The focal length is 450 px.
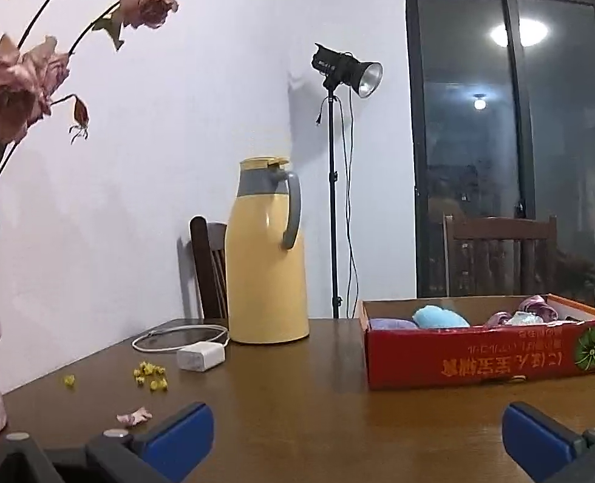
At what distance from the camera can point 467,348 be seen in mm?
475

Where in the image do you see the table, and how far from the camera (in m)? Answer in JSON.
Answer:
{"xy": [300, 435], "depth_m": 0.387}

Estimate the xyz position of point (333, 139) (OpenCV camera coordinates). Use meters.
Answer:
(0.156, -0.477, 2.067)

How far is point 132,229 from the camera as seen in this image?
88.6 centimetres

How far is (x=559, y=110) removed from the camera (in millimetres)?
2094

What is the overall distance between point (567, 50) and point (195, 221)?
7.392 ft

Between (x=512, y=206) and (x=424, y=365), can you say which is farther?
(x=512, y=206)

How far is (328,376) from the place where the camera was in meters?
0.55

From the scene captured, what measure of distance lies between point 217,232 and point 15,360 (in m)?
0.69

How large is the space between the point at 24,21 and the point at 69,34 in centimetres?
12.1

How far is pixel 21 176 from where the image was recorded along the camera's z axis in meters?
0.58

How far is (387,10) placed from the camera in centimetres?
218.8

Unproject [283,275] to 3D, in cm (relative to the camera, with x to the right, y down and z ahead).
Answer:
(-2.3, 5.6, 74.0)

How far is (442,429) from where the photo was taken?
37.2cm

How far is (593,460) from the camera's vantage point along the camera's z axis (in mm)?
68

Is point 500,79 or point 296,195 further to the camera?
point 500,79

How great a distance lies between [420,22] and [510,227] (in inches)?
57.63

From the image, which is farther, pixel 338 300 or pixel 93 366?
pixel 338 300
